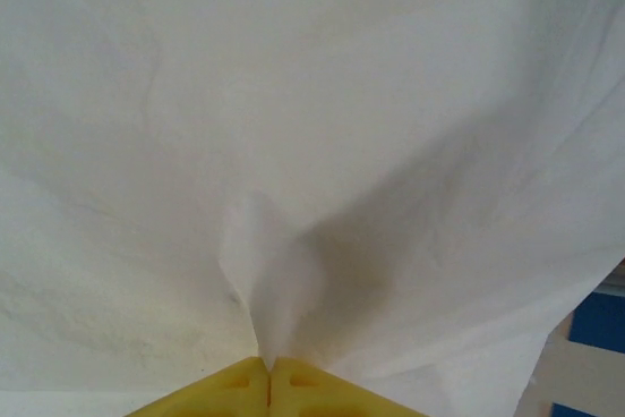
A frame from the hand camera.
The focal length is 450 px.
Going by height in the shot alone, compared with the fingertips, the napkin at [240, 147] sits higher.
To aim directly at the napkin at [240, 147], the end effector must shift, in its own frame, up.
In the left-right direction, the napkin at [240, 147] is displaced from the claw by 1.1 cm to the left.
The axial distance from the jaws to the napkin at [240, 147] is 9.3 cm.
